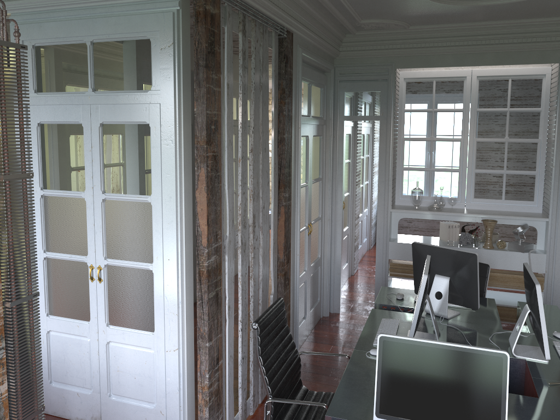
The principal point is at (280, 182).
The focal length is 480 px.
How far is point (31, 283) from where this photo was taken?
1.57 metres

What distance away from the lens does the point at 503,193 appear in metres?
5.03

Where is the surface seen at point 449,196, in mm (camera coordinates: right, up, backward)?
(1831, -148, -5238)

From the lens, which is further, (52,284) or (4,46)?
(52,284)

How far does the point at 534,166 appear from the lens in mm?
4937

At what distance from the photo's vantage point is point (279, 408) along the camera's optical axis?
2601 millimetres

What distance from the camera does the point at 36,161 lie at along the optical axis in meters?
3.25

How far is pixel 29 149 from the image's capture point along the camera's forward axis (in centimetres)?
327

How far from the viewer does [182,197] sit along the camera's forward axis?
2.93 m

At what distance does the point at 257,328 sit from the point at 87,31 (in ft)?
6.78

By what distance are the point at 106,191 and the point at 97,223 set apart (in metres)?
0.22

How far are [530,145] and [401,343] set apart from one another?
380cm

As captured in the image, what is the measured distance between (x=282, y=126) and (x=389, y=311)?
1578 millimetres

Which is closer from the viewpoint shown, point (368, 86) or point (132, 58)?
point (132, 58)

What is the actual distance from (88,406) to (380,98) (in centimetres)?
377

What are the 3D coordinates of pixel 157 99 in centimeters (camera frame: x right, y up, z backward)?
(-73, 50, -288)

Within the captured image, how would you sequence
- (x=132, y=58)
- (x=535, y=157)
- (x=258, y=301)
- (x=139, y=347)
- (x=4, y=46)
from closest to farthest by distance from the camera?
(x=4, y=46) → (x=132, y=58) → (x=139, y=347) → (x=258, y=301) → (x=535, y=157)

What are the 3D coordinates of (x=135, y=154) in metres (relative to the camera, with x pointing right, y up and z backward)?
(-0.89, 0.18, -3.01)

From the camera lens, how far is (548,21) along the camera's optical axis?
4.25 m

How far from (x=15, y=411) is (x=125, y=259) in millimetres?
1599

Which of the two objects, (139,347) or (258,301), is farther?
(258,301)

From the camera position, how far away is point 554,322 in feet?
10.9

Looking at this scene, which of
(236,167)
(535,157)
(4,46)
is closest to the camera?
(4,46)
